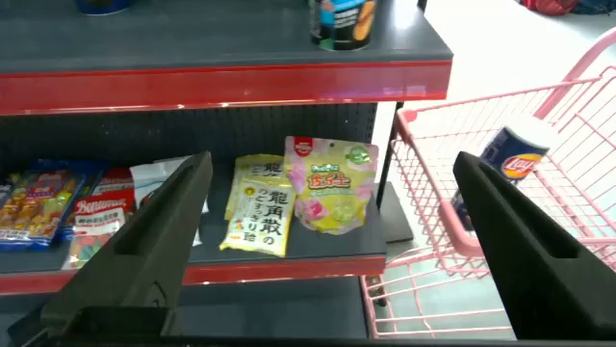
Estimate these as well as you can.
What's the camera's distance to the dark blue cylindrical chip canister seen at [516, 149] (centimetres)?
Depth: 43.4 cm.
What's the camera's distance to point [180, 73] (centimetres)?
Depth: 31.7 cm.
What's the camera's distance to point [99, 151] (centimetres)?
Depth: 77.9 cm.
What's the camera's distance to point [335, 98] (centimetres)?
Depth: 33.0 cm.
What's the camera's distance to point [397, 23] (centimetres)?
Depth: 37.4 cm.
